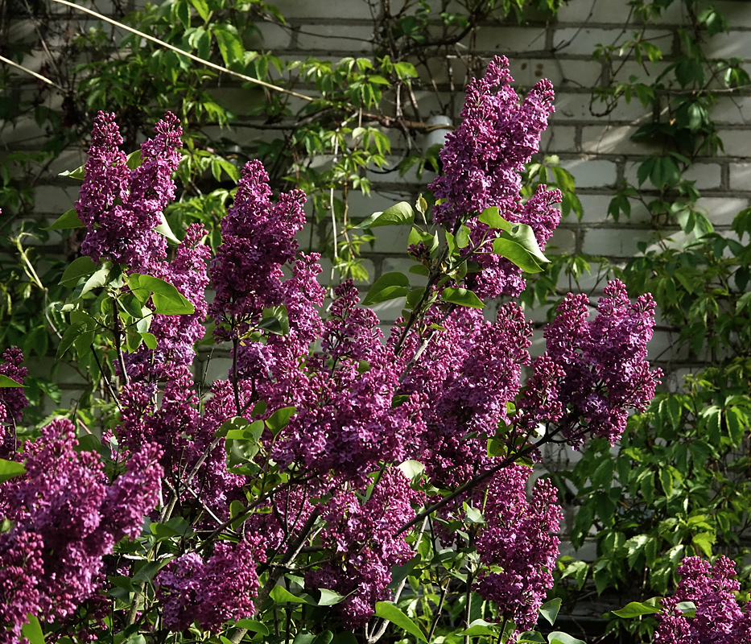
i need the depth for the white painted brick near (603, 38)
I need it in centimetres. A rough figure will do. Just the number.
300
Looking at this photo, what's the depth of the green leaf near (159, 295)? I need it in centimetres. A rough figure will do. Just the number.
118
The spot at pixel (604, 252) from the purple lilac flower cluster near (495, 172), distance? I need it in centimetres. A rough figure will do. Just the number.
174
